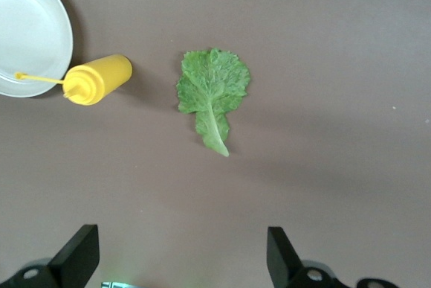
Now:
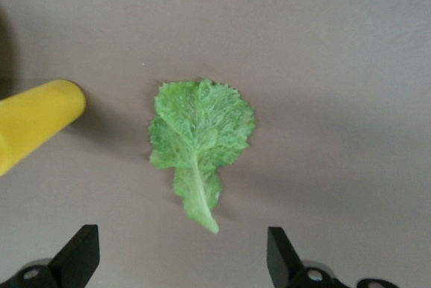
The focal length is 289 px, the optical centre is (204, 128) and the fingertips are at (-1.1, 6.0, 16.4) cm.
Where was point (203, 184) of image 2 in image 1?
[216, 122]
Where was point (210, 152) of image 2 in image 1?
[220, 101]
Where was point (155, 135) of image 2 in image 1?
[181, 90]
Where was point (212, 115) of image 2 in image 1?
[220, 73]
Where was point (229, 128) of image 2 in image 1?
[232, 81]
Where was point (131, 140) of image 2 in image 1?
[164, 96]
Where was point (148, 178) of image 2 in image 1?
[176, 124]
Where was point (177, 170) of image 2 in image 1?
[197, 114]
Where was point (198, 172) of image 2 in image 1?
[212, 113]
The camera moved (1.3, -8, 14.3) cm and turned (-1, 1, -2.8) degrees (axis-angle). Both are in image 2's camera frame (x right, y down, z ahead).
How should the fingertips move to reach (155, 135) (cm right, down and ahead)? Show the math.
Match in image 1: (181, 90)
Lens distortion: small
Corrected for the turn = (181, 90) rotated by (1, -1, 2.8) degrees = (178, 84)
Disparity in y = 84 - 135 = -51 px
Pixels from centre = 84 - 128 = -44 px
Depth = (focal length * move down - pixels from centre * move ahead) / disparity = (289 * (-8) - (-44) * 14.3) / (-51) = (-2312 - (-629.2)) / (-51) = -1682.8 / (-51) = 33.0 cm
Right of the camera = (x - centre x) * depth / focal length = (155 - 204) * 33.0 / 289 = -5.6 cm
Down from the camera = (y - centre y) * depth / focal length = (135 - 128) * 33.0 / 289 = 0.8 cm
Offset = (right, down, depth) - fingertips = (-5.6, 0.8, 33.0) - (-1.1, 6.0, 16.4) = (-4.5, -5.2, 16.6) cm
Is that point where the fingertips would close? no
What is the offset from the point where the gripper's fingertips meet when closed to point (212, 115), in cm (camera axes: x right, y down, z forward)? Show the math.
Match in image 1: (220, 73)
Lens distortion: small
Corrected for the turn = (220, 73) rotated by (1, -1, 2.8) degrees = (218, 69)
Disparity in y = 69 - 115 = -46 px
Pixels from centre = 69 - 128 = -59 px
Depth = (focal length * move down - pixels from centre * move ahead) / disparity = (289 * (-8) - (-59) * 14.3) / (-46) = (-2312 - (-843.7)) / (-46) = -1468.3 / (-46) = 31.9 cm
Right of the camera = (x - centre x) * depth / focal length = (212 - 204) * 31.9 / 289 = 0.9 cm
Down from the camera = (y - centre y) * depth / focal length = (115 - 128) * 31.9 / 289 = -1.4 cm
Offset = (right, down, depth) - fingertips = (0.9, -1.4, 31.9) - (-1.1, 6.0, 16.4) = (2.0, -7.4, 15.5) cm
Is that point where the fingertips would close? no
